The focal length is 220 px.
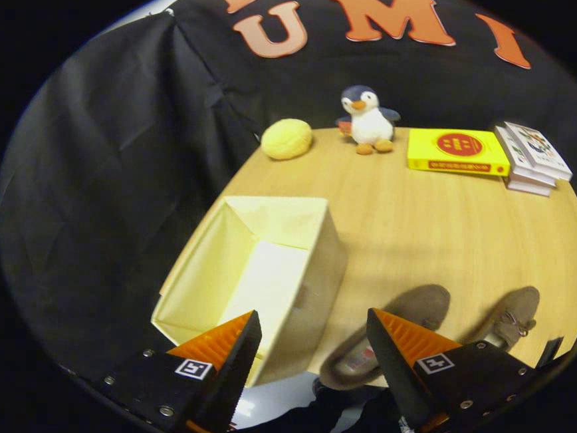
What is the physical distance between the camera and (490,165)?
32.2 centimetres

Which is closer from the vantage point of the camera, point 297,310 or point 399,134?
point 297,310

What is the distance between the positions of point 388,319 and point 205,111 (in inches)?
44.29

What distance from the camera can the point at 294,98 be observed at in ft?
2.64

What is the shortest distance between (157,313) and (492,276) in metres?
0.55

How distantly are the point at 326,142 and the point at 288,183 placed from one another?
0.23 metres

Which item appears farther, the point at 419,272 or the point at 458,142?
the point at 458,142

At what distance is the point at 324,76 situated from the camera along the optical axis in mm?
642

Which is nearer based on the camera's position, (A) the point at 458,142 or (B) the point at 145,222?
(A) the point at 458,142

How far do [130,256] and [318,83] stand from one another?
1.07 meters

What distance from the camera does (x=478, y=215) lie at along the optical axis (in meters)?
0.32

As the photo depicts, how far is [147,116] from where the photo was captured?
0.70 m

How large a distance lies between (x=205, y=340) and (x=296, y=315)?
0.444ft

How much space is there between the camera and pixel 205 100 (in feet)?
2.83

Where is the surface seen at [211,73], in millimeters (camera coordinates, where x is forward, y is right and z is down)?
(799, -404, -808)

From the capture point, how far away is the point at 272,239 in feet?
1.35

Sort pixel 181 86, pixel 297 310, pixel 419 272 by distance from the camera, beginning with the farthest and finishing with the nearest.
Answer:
pixel 181 86, pixel 419 272, pixel 297 310

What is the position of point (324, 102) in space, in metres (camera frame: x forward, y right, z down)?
(0.748, 0.131, -0.524)

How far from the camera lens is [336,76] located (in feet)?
2.02

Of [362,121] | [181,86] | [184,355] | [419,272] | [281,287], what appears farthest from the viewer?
[181,86]

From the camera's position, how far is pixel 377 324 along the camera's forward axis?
11.2 cm

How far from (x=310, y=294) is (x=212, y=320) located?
23.2cm

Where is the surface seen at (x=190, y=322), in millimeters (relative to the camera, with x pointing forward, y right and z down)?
(300, -170, 199)
